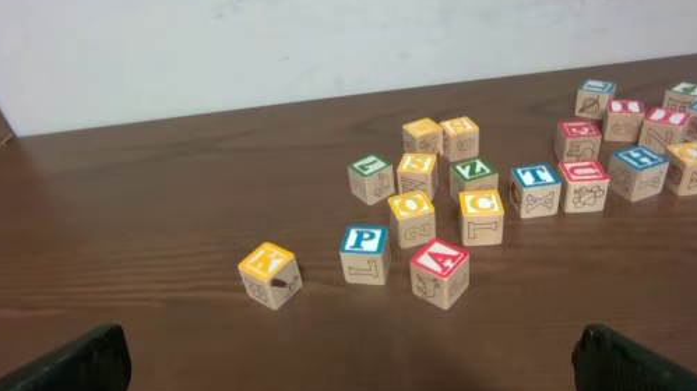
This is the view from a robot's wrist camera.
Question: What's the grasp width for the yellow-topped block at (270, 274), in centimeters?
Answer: 4.4

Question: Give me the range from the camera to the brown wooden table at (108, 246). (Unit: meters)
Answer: 0.411

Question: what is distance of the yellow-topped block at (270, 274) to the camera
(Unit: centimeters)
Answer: 30.6

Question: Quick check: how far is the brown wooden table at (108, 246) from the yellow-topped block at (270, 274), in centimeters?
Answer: 19.7

